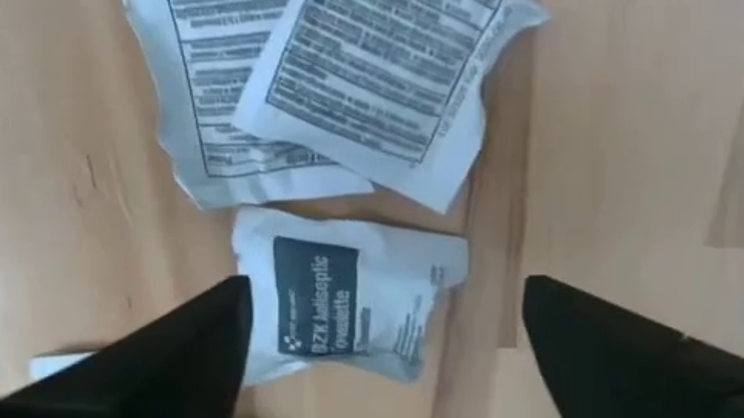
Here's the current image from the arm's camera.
pointing at the blue-printed packet seen at (349, 303): required horizontal and vertical move
Answer in inches. Tell me briefly.
Jog 0.4 inches left and 0.3 inches down.
Along the direction of approach, how far does the blue-printed packet seen at (349, 303) lie ahead of the tips? Answer in inches. Tell me briefly.
Something like 0.5 inches.
